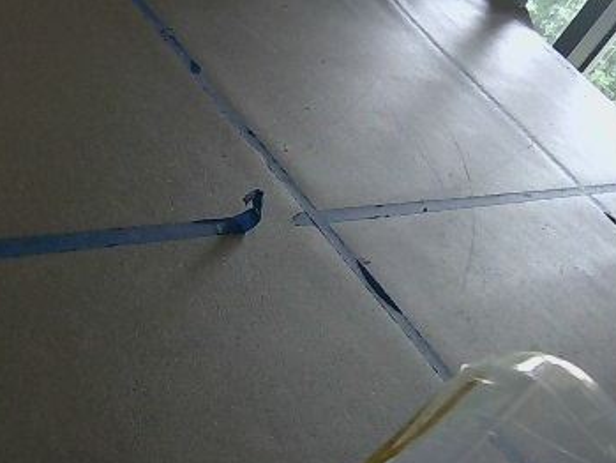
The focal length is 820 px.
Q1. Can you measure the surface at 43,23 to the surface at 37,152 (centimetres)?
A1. 12.3 cm

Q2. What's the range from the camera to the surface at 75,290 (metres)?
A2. 0.334 m

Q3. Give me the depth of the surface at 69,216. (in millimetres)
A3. 366 mm

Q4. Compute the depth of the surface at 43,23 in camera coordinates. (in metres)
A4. 0.476 m

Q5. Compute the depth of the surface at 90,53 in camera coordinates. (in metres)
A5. 0.478 m

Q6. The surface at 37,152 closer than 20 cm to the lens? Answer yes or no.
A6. No

